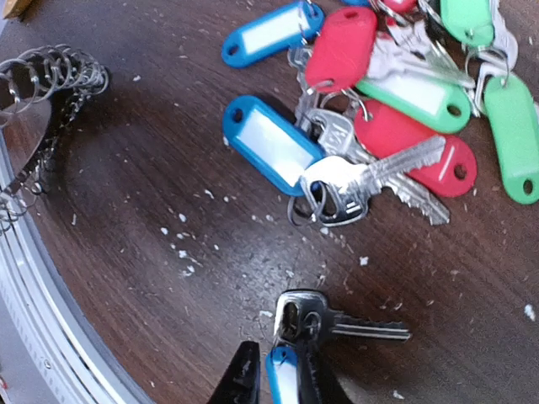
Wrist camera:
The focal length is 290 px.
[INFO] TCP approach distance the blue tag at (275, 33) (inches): 2.5
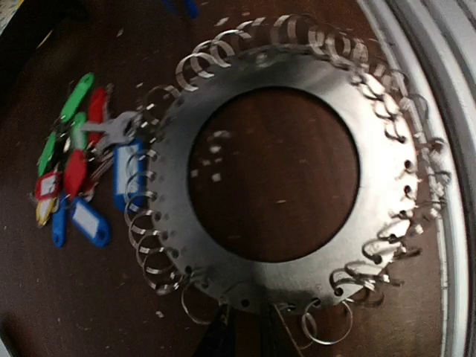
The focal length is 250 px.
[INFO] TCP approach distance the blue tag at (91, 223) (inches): 2.3
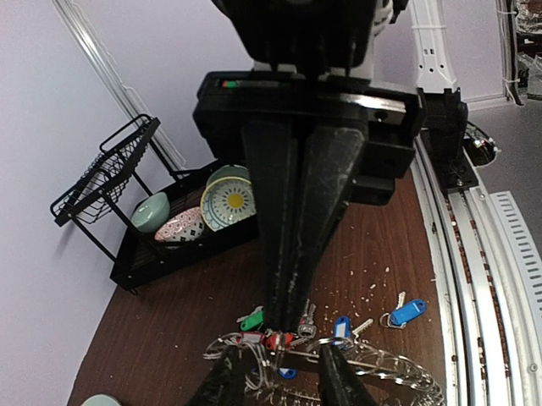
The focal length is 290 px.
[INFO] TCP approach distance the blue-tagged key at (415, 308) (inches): 7.0
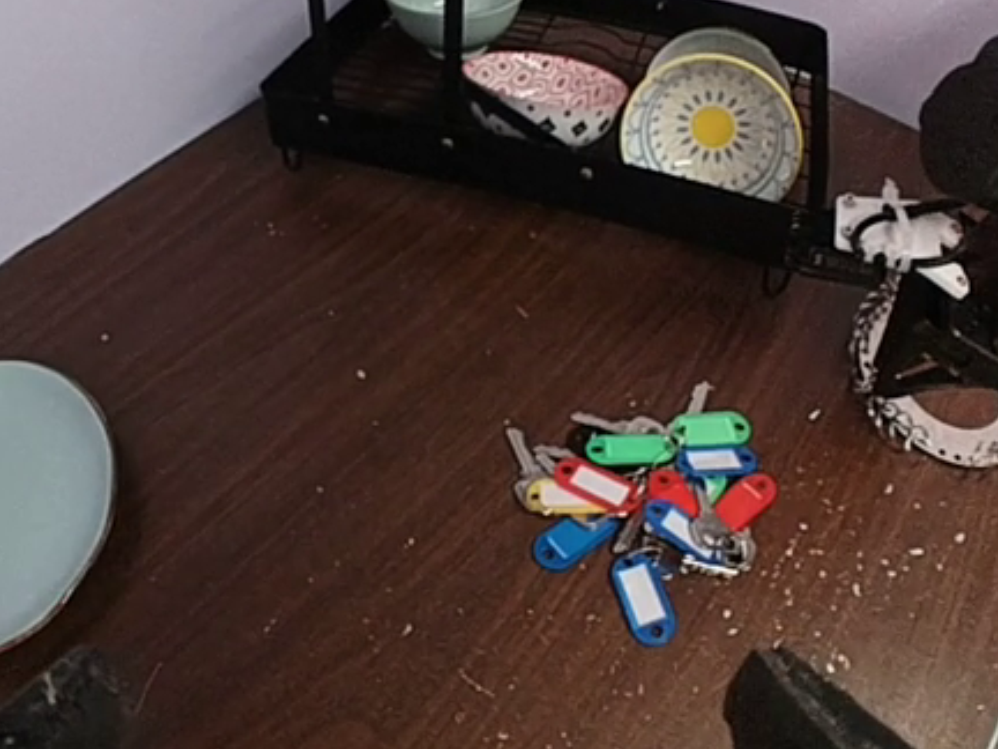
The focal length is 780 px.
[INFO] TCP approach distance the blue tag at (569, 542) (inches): 9.0
